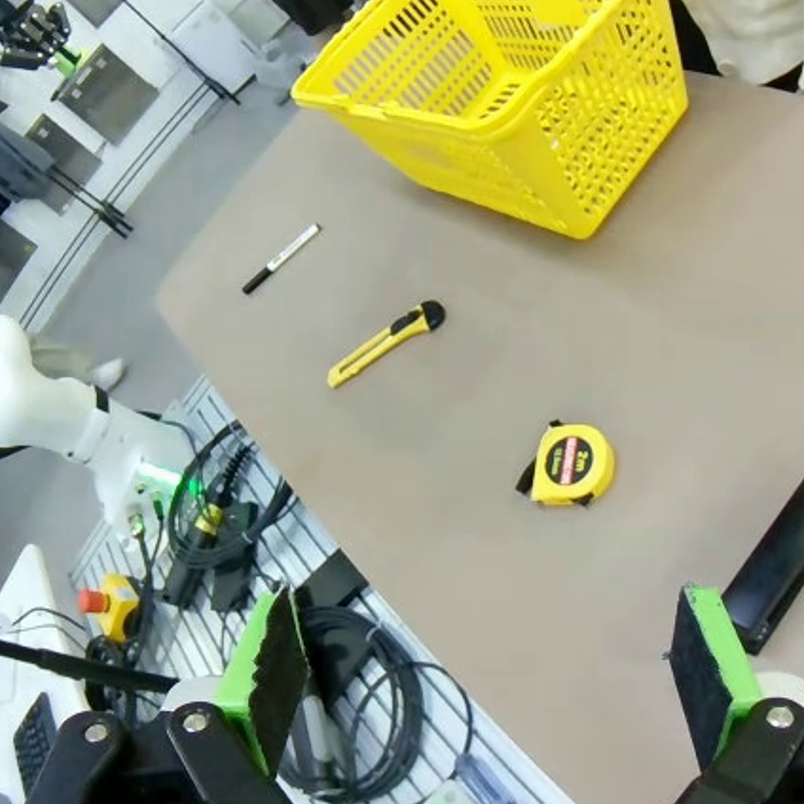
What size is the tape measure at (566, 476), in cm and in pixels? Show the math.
Real span ≈ 6.4 cm
Edge pixels: (552, 505), (592, 428)
Apparent span = √((592 − 552)² + (505 − 428)²) = 87 px
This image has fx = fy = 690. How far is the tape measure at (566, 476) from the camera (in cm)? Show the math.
Distance from the camera = focal length × real span ÷ apparent span = 690 × 6.4 ÷ 87 = 50.8 cm
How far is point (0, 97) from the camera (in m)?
3.196
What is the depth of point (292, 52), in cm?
344.4
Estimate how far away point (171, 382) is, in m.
2.717
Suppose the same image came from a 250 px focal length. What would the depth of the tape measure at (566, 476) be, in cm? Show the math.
Distance from the camera = focal length × real span ÷ apparent span = 250 × 6.4 ÷ 87 = 18.4 cm
